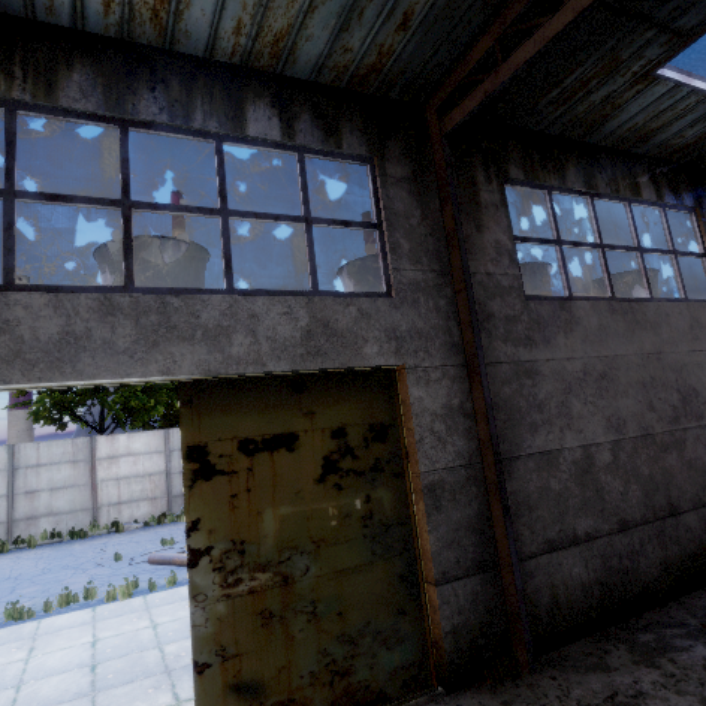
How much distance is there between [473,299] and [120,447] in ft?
58.1

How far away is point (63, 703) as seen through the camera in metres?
6.34

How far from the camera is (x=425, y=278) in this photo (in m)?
6.80

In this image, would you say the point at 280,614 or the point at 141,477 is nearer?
the point at 280,614

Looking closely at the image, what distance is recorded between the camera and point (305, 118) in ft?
20.7

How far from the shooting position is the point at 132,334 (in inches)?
189

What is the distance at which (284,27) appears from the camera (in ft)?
18.3

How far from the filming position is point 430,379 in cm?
653

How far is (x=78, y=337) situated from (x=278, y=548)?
312cm

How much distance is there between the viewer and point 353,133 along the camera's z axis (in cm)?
665

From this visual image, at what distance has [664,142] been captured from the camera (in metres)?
9.82

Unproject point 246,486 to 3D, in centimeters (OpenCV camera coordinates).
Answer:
(-121, 149, 532)

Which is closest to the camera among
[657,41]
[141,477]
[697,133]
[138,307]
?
[138,307]

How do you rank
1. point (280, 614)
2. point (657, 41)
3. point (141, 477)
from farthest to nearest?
point (141, 477), point (657, 41), point (280, 614)

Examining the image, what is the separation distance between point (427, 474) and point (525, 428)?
1874 mm

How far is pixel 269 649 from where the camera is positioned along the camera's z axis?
5165mm

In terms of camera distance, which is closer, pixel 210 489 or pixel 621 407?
pixel 210 489

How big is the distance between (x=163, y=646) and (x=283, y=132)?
27.1 ft

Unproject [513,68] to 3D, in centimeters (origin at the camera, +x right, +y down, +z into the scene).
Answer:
(195, -351, 594)

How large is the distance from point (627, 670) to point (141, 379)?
260 inches

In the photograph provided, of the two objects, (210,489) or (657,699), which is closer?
(210,489)

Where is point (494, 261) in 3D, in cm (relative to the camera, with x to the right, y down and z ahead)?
(214, -143, 752)

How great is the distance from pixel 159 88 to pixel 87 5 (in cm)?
102
